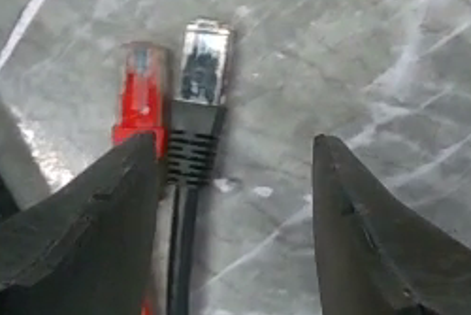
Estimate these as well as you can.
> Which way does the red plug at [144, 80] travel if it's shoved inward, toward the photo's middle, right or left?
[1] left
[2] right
2
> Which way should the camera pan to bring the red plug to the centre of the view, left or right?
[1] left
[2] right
1
